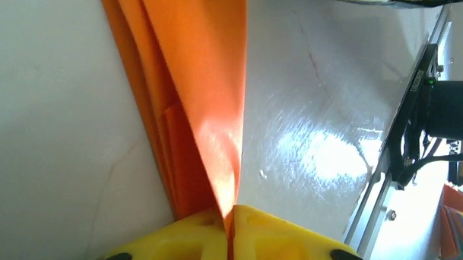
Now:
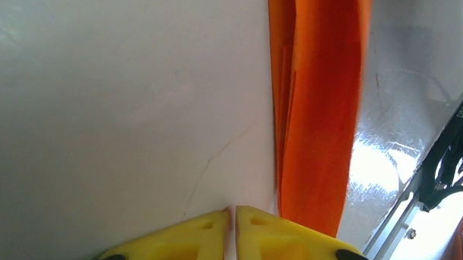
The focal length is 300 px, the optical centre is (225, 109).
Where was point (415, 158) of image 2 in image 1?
[377, 137]
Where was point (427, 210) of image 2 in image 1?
[402, 188]
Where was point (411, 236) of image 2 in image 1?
[392, 218]
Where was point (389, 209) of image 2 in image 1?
[362, 193]
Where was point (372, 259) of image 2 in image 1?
[357, 250]
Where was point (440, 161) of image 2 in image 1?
[403, 137]
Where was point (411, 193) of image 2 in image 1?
[382, 174]
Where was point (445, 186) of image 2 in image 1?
[413, 161]
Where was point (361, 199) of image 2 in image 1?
[326, 187]
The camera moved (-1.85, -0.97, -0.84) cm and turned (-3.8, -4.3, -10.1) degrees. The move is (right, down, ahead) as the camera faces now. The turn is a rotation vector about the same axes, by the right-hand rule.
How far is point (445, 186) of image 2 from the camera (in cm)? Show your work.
In image 1: (413, 161)
Lens distortion: small
With the camera's turn undone = (413, 161) rotated by (3.8, 4.3, 10.1) degrees = (432, 178)
Shift in x = 432 - 445 = -13 px
Pixels from centre = 432 - 225 = 207 px
Depth = (focal length × move right - pixels from centre × move ahead) / shift = (300 × (-1.85) - 207 × (-0.84)) / (-13) = (-555 - (-173.88)) / (-13) = -381.12 / (-13) = 29.3 cm
